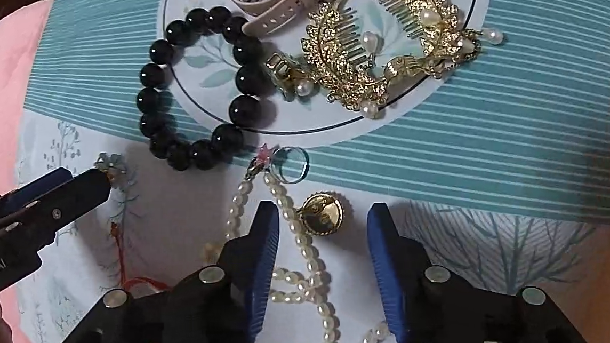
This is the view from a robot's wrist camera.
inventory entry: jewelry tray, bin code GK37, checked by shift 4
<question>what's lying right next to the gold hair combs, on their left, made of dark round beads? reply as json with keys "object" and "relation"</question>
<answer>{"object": "black beaded bracelet", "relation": "next to the gold hair combs"}</answer>
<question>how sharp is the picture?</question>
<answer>a bit soft and grainy</answer>
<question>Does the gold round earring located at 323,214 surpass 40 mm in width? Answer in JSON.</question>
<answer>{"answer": false}</answer>
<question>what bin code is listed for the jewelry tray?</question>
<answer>GK37</answer>
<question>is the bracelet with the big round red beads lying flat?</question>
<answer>the bracelet with big round beads is black, not red, and it's lying flat.</answer>
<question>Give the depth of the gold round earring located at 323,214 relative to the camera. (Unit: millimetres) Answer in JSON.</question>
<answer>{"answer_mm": 139}</answer>
